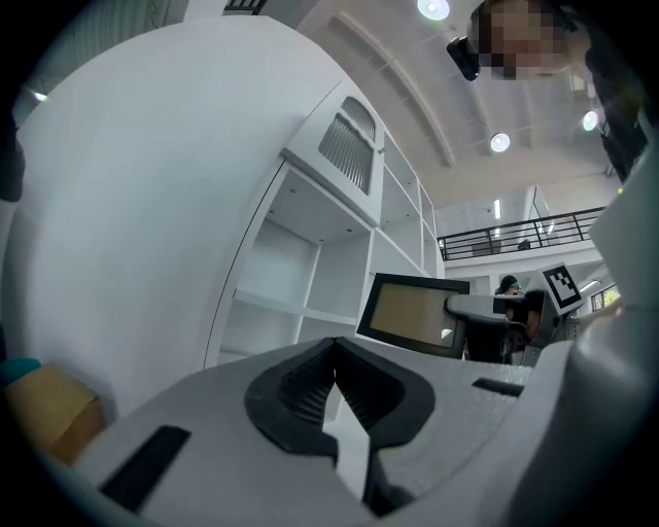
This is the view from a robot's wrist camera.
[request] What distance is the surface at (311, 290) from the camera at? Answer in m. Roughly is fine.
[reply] 0.52 metres
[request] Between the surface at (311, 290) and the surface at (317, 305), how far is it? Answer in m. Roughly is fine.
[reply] 0.07 metres
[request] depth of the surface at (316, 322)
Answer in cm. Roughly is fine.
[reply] 43 centimetres
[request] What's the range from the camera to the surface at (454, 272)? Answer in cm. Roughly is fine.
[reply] 307 centimetres
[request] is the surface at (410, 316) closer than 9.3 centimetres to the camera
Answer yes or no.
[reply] no
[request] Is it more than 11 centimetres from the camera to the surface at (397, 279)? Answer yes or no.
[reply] yes
